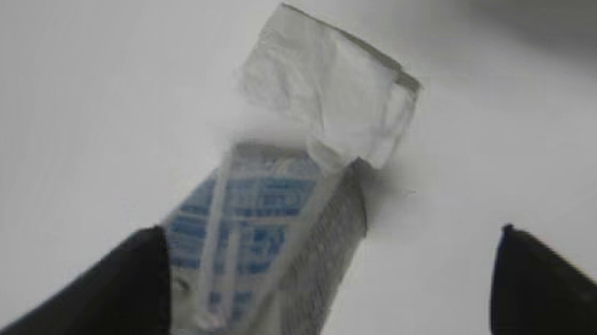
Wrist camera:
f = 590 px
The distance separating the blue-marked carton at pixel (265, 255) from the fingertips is 0.09 meters.
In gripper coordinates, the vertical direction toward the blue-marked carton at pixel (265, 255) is down.
